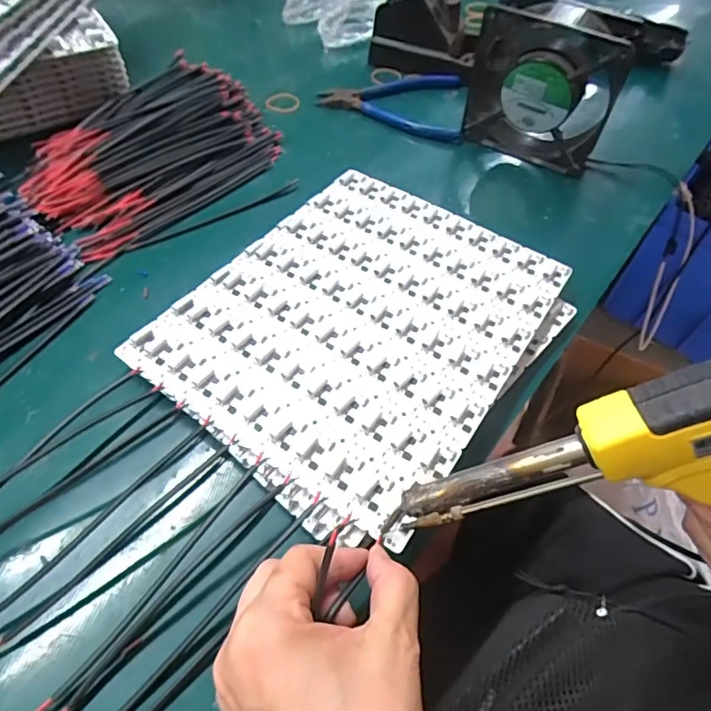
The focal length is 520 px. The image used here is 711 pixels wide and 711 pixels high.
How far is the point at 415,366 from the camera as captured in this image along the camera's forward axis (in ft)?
1.050

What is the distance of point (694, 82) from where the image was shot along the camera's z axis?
0.593 metres

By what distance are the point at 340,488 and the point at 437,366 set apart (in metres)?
0.100

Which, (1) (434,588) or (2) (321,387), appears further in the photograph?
(1) (434,588)

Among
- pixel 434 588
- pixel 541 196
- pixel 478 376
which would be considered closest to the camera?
pixel 478 376

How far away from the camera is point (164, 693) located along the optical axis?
24.2 centimetres

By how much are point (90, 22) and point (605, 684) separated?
0.632 meters

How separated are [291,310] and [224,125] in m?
0.238

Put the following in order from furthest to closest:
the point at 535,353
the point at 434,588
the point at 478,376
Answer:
the point at 434,588 → the point at 535,353 → the point at 478,376

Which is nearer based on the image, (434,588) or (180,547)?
(180,547)

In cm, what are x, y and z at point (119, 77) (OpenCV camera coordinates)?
(-22.4, -26.4, 48.9)

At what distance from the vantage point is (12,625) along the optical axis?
9.96 inches

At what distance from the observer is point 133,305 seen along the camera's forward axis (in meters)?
0.366

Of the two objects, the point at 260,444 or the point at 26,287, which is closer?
the point at 260,444

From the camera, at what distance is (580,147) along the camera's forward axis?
45.4 cm

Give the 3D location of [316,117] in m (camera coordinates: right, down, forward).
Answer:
(-0.039, -0.240, 0.520)

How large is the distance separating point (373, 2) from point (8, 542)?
68.2cm

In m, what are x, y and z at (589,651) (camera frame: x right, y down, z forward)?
(0.134, 0.169, 0.294)

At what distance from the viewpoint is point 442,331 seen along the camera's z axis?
13.30 inches

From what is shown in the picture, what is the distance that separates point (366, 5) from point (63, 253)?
1.653 ft

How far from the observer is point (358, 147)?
0.502m

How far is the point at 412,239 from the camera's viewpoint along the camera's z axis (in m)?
0.383

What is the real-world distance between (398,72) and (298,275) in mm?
333
